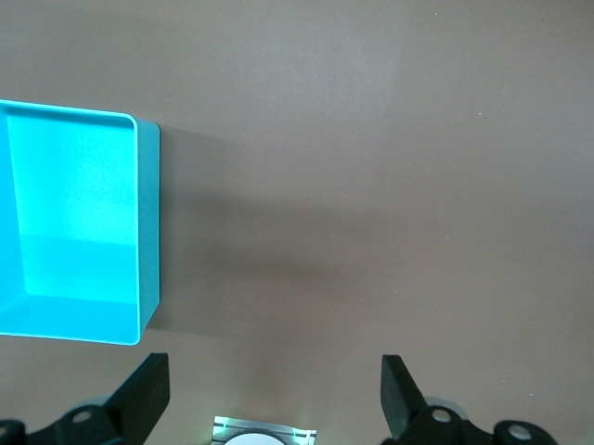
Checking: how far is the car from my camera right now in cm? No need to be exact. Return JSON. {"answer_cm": null}
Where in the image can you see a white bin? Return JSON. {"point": null}
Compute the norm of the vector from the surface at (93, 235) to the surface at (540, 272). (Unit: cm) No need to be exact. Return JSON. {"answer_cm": 74}
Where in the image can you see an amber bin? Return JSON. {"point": null}
